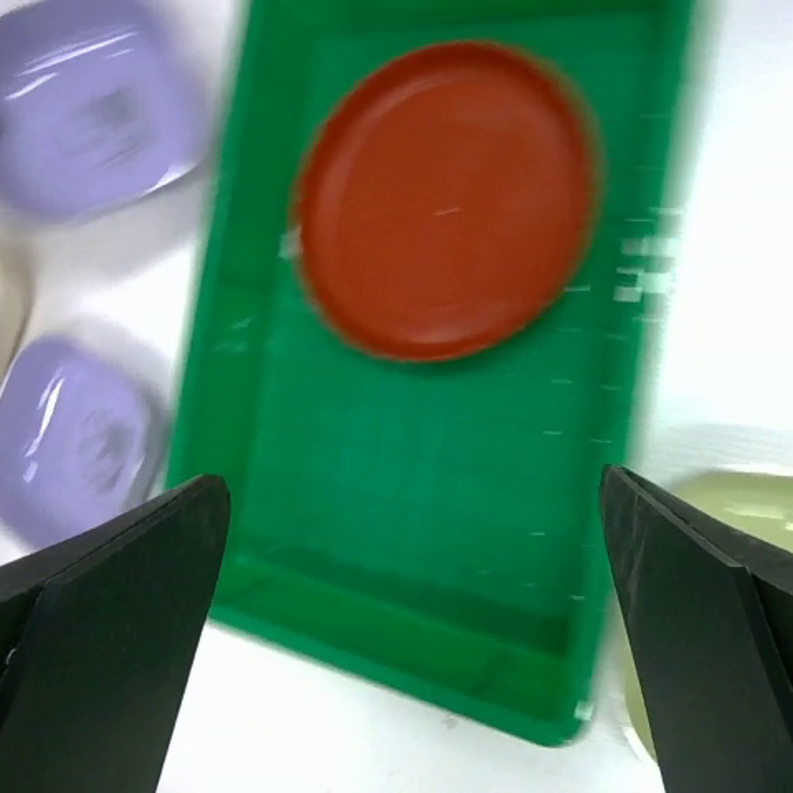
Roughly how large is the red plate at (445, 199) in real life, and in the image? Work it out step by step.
Physical size ≈ 17.3 cm
Edge pixels: (446, 43), (446, 359)
Size in the image = 359 − 43 = 316 px
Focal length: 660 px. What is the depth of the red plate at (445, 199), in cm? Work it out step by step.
Distance from the camera = focal length × physical size / size in the image = 660 × 17.3 / 316 = 36.1 cm
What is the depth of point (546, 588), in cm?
32.9
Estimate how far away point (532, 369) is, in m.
0.340
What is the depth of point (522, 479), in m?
0.338
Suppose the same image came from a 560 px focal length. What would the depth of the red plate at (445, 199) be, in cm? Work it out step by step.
Distance from the camera = focal length × physical size / size in the image = 560 × 17.3 / 316 = 30.7 cm
